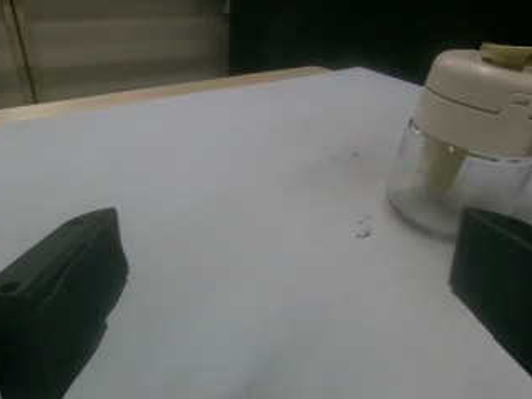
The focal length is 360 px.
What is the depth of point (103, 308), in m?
0.078
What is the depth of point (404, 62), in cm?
81.2
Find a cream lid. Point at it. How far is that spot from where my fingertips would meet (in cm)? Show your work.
Where the fingertips would meet: pixel (280, 223), depth ≈ 11.4 cm
Cream lid: pixel (497, 92), depth ≈ 20.4 cm
Forward = object depth − fingertip depth = 20.4 − 11.4 = 9.0 cm
Right of the fingertips ≈ 13.2 cm
Down from the fingertips ≈ -6.9 cm
Distance = √(forward² + right² + down²) = √(9.0² + 13.2² + (-6.9)²) = 17.4 cm
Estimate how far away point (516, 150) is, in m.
0.217
